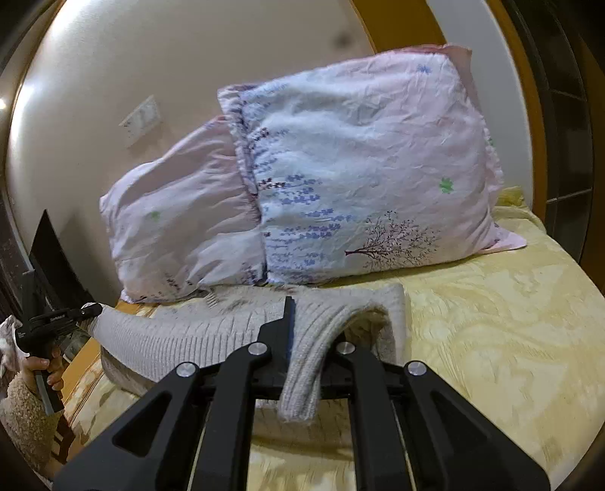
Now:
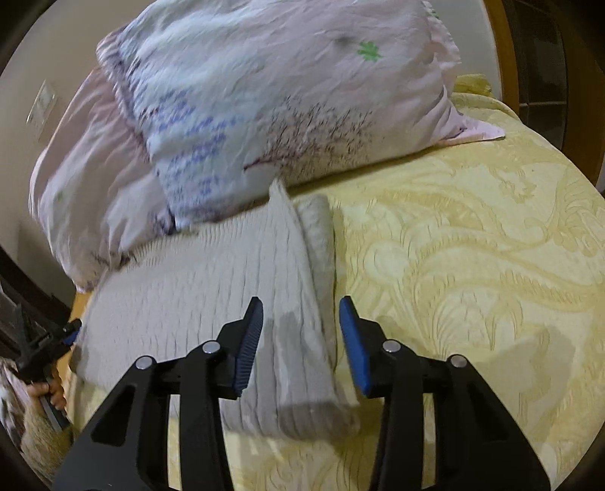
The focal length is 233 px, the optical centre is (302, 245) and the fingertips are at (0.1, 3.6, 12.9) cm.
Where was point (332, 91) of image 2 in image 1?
[420, 212]
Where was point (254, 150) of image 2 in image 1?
[357, 242]
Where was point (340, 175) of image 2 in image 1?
[409, 269]
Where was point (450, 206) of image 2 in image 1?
[479, 299]
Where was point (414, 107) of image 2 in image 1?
[467, 228]
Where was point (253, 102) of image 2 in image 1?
[366, 208]
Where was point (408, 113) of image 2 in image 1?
[462, 233]
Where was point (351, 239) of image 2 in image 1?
[415, 315]
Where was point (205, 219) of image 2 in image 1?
[300, 282]
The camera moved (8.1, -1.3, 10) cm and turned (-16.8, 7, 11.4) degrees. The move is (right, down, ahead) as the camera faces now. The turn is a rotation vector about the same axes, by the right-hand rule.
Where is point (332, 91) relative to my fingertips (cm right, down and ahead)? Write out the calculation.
Same point in image 1: (420, 212)
Lens distortion: too large to triangulate
Depth: about 18.5 cm
Right of the camera: about 3.0 cm
Down from the camera: about -14.8 cm
From the fingertips = (right, down, depth) - fingertips = (3.0, -14.8, 18.5) - (0.1, 3.6, 12.9) = (2.9, -18.4, 5.6) cm
Between the fingers? no
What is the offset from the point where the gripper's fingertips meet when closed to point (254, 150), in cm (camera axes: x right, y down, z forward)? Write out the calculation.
Same point in image 1: (357, 242)
Lens distortion: too large to triangulate
Depth: about 22.9 cm
Right of the camera: about -5.1 cm
Down from the camera: about -10.1 cm
From the fingertips = (right, down, depth) - fingertips = (-5.1, -10.1, 22.9) - (0.1, 3.6, 12.9) = (-5.2, -13.7, 10.0) cm
Between the fingers? no
